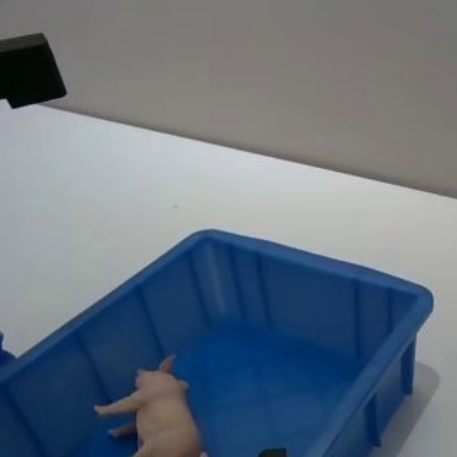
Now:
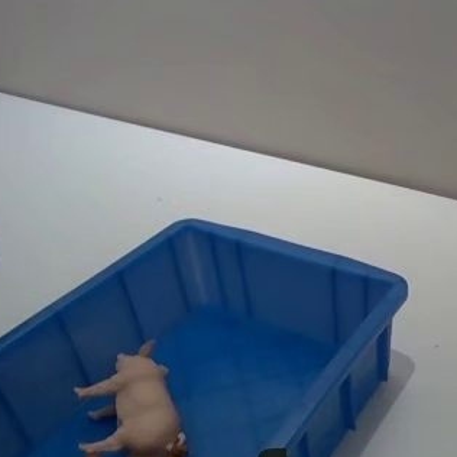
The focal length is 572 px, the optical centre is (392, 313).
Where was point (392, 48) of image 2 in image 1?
[410, 50]
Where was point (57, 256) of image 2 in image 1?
[74, 267]
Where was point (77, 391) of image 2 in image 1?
[97, 409]
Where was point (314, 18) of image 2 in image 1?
[330, 20]
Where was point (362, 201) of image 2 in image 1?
[380, 206]
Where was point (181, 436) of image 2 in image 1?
[203, 456]
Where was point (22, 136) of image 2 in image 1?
[38, 144]
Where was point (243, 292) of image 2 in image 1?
[263, 304]
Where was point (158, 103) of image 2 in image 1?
[172, 108]
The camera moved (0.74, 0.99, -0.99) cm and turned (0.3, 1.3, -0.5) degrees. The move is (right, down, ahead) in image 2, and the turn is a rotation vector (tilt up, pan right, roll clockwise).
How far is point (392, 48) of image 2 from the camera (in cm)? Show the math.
In image 1: (410, 50)
Lens distortion: small
Without the rotation = (410, 50) rotated by (-0.3, -1.3, 0.5) degrees = (399, 54)
Shift in x = 399 - 392 = 7 px, too small to triangulate
Depth by eye: about 53.4 cm
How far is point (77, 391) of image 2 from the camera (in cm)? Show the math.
In image 1: (97, 409)
Lens distortion: small
Without the rotation = (97, 409) rotated by (-0.3, -1.3, 0.5) degrees = (79, 411)
Shift in y = 411 - 391 = 20 px
Pixels from centre = 411 - 313 = 98 px
Depth = (focal length * move down - pixels from centre * move ahead) / shift = (572 * 0.99 - 98 * (-0.99)) / 20 = (566.28 - (-97.02)) / 20 = 663.3 / 20 = 33.2 cm
